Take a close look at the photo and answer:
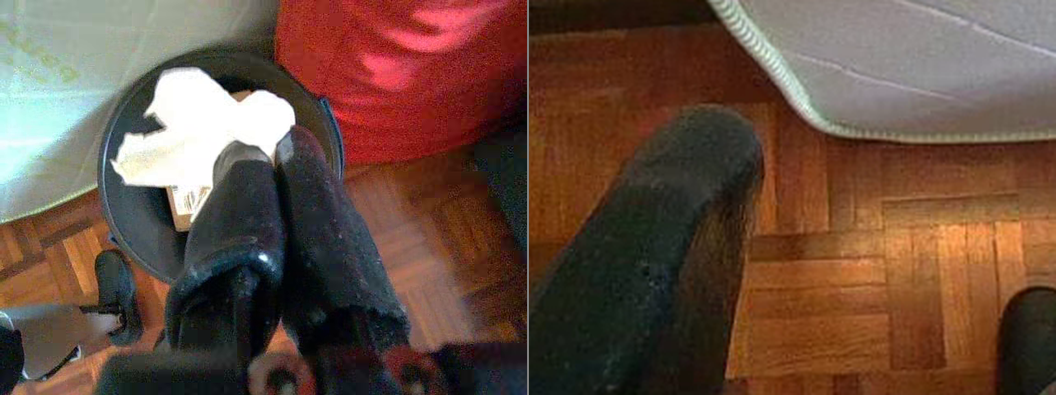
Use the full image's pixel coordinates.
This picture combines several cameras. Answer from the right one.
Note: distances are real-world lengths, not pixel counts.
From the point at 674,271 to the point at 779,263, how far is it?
62.2 cm

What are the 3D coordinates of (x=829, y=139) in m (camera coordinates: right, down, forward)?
(0.034, -0.054, 0.690)

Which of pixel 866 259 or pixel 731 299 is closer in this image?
pixel 731 299

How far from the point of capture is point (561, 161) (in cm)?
74.1

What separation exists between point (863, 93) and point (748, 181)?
1.330 ft

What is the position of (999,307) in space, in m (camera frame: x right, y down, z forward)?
(0.179, 0.096, 0.648)

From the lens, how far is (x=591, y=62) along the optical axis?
747 mm

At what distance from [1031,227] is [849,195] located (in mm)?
165

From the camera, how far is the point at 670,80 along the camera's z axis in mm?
730

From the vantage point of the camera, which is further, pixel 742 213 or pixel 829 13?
pixel 829 13

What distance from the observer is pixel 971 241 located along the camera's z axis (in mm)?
659

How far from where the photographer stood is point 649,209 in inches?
2.97

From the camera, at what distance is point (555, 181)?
739mm

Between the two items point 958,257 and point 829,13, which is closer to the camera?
point 829,13

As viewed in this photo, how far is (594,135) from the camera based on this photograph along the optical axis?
2.422 ft

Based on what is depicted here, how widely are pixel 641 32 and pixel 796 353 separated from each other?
33.7 centimetres

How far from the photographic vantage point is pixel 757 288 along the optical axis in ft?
2.27
